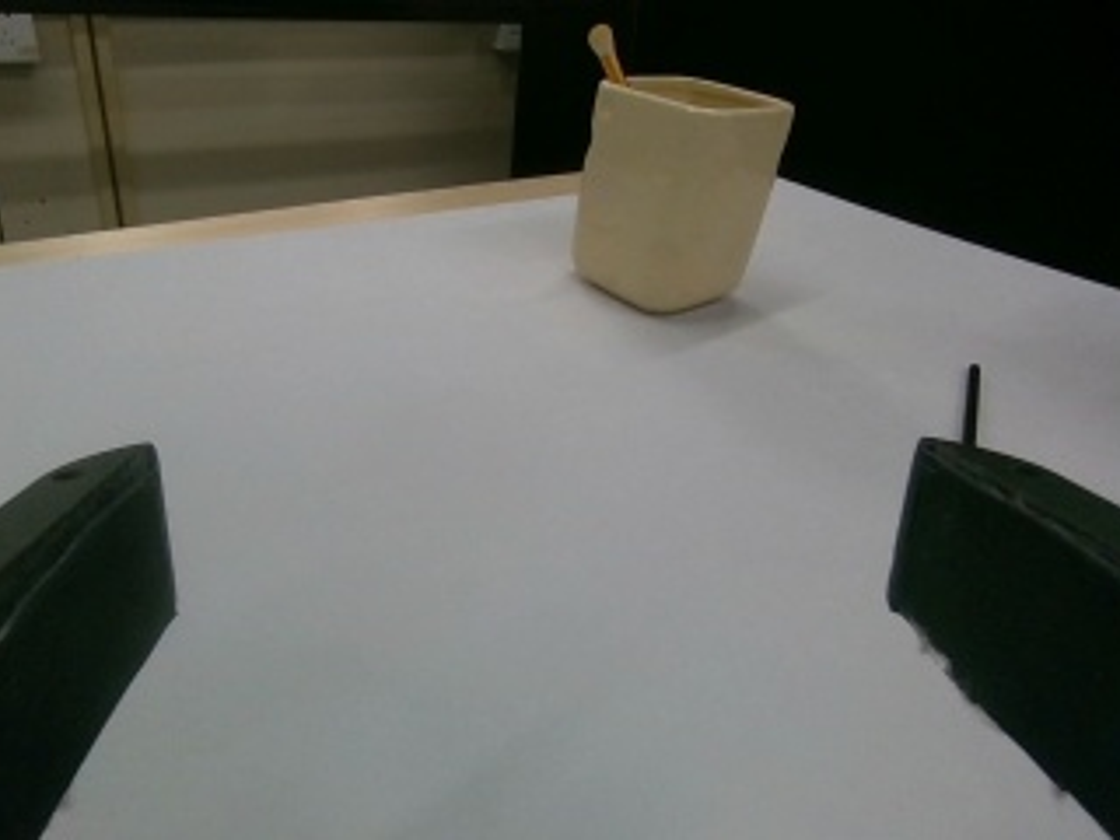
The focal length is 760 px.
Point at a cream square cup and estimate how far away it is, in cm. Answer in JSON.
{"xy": [687, 134], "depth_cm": 36.5}
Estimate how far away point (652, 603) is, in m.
0.240
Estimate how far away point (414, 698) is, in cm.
20.3
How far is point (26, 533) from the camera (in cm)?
6.6
